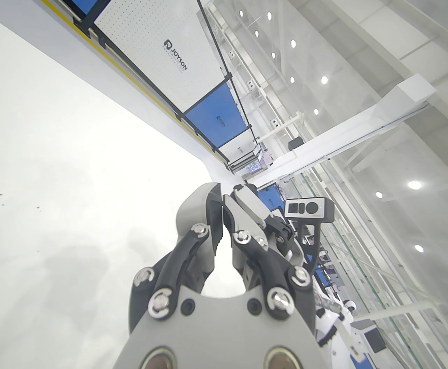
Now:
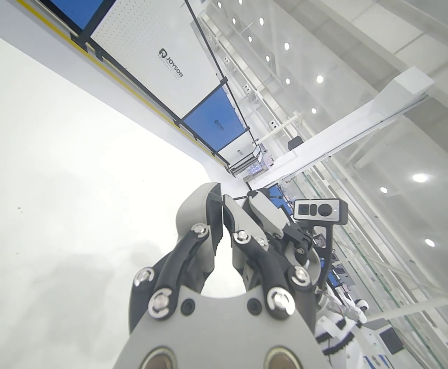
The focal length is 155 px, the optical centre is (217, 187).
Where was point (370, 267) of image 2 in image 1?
[360, 268]
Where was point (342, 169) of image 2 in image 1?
[340, 172]
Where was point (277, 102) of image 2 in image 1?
[280, 101]
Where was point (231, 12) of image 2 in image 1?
[239, 4]
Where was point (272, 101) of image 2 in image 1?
[276, 99]
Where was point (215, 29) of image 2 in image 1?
[221, 21]
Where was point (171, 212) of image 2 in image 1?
[171, 209]
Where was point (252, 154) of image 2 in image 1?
[253, 152]
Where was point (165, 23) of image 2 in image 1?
[171, 14]
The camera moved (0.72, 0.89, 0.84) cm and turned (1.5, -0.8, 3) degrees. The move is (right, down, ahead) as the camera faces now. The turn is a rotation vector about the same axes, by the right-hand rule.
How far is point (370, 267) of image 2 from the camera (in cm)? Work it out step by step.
In image 1: (360, 268)
Lens distortion: small
Corrected for the turn = (360, 268) rotated by (-1.5, 0.8, -3) degrees = (370, 266)
Parallax in y = 266 − 267 = -1 px, too small to triangulate
Depth ≈ 408.1 cm
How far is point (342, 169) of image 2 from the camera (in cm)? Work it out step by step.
In image 1: (340, 172)
Lens distortion: small
Corrected for the turn = (340, 172) rotated by (-1.5, 0.8, -3) degrees = (342, 169)
Parallax in x = 342 − 342 = 0 px, too small to triangulate
Depth ≈ 398.6 cm
